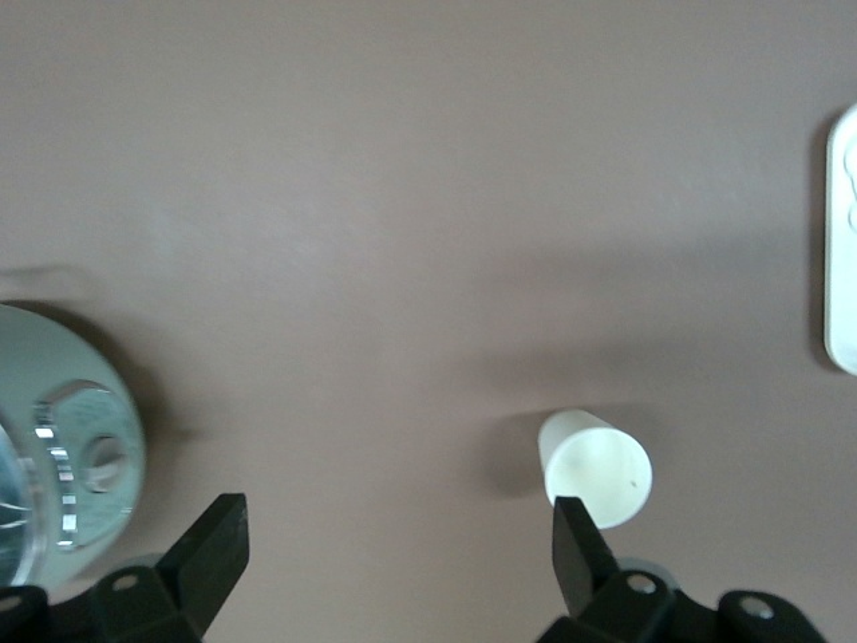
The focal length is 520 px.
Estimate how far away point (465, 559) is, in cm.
47.8
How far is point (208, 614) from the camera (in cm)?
12.7
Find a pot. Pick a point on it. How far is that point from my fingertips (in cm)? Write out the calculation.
Where the fingertips would meet: at (400, 523), depth ≈ 16.4 cm
Pot: at (91, 462), depth ≈ 37.1 cm
Forward = object depth − fingertip depth = 37.1 − 16.4 = 20.7 cm
Right of the fingertips ≈ -23.6 cm
Down from the fingertips ≈ 3.5 cm
Distance = √(forward² + right² + down²) = √(20.7² + (-23.6)² + 3.5²) = 31.6 cm
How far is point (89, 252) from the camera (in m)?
0.443
